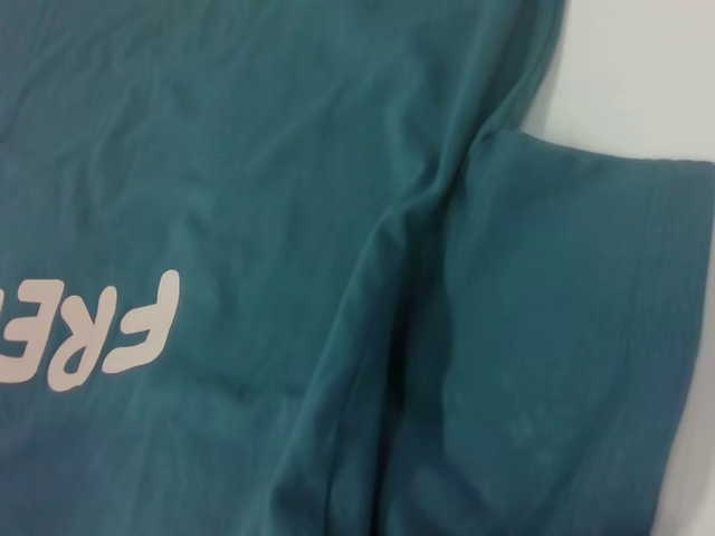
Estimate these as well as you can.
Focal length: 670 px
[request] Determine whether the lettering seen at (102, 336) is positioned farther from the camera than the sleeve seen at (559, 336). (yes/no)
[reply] Yes.
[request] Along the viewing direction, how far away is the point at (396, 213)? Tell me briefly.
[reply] Close to 23.6 centimetres.
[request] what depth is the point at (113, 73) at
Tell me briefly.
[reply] About 37.4 centimetres.
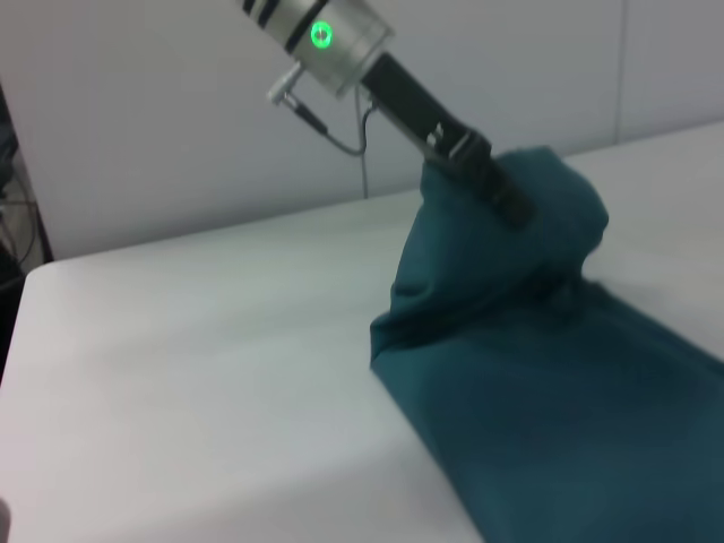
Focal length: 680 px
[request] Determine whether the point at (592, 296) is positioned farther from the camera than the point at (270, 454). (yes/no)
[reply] Yes.
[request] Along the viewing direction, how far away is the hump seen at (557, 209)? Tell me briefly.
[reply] Close to 53.8 centimetres.
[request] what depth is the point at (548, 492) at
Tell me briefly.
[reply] About 37.9 centimetres.
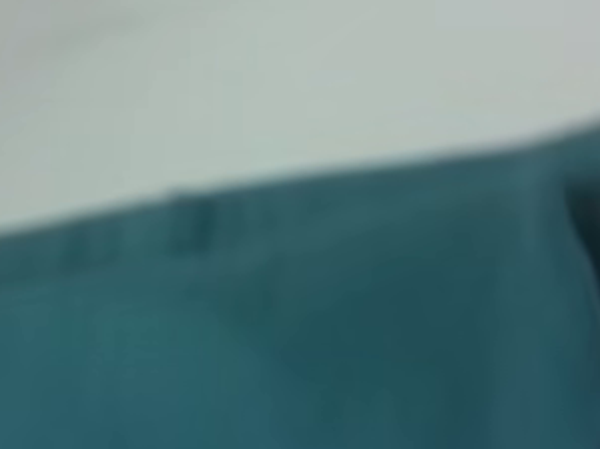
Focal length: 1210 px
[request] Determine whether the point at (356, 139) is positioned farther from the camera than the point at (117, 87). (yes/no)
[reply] No.
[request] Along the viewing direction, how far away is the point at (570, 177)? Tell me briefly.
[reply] Close to 32.5 centimetres.
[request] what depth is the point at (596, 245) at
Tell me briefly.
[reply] About 30.8 centimetres.
